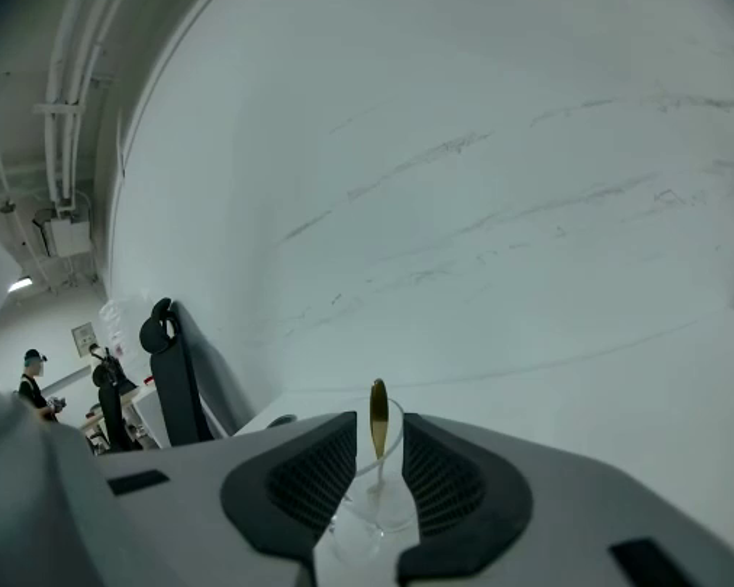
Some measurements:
The image puts the point at <200, 186> at a depth of 47.3 centimetres.
In this image, the depth of the point at <549, 209> is roughly 20.0 centimetres.
Comparing the point at <433, 192> and the point at <522, 416>, the smaller distance from the camera belongs to the point at <522, 416>.
